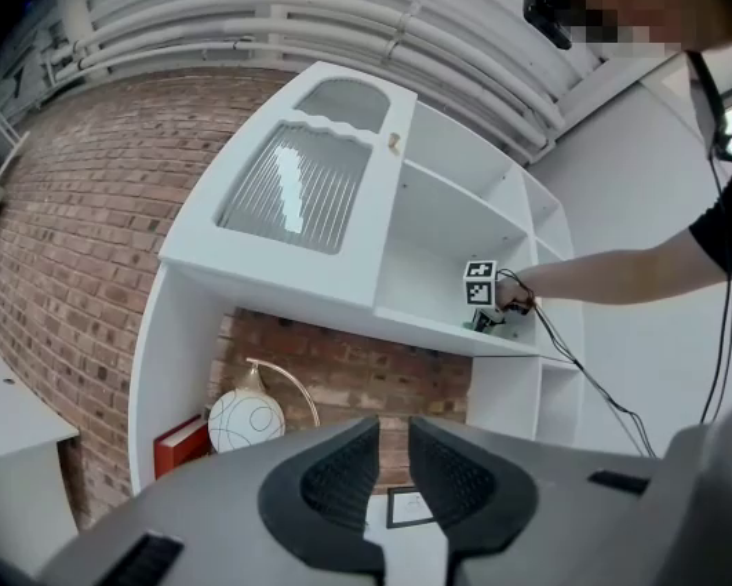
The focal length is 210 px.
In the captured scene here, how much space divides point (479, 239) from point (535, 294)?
268mm

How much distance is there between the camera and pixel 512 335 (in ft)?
1.440

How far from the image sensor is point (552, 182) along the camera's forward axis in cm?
99.5

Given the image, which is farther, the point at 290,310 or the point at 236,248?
the point at 290,310

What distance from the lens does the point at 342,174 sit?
0.330 meters

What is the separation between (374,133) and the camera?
0.371 meters

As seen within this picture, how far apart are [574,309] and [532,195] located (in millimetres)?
464

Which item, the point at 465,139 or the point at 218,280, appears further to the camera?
the point at 465,139

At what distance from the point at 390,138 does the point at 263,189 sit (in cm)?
24.7

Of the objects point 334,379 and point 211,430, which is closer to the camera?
point 211,430

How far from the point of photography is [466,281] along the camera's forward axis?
0.391 meters

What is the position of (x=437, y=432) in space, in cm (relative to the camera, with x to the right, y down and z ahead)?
(3.2, 6.4, 7.9)

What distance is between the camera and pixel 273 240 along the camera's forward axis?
0.265m

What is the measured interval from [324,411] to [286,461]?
20.83 inches

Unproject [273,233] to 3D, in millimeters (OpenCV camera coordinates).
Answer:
(-126, -82, 276)

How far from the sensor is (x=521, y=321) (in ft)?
1.386

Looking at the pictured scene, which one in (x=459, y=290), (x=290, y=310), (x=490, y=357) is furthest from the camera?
(x=459, y=290)

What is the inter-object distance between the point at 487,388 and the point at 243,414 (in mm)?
575

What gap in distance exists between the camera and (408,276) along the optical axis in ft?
1.972

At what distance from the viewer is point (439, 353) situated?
0.633 meters

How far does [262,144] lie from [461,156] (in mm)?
622

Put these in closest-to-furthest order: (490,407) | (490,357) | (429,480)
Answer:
(429,480) → (490,407) → (490,357)

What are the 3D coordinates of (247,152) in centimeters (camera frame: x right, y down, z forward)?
(-19.6, -23.0, 29.1)
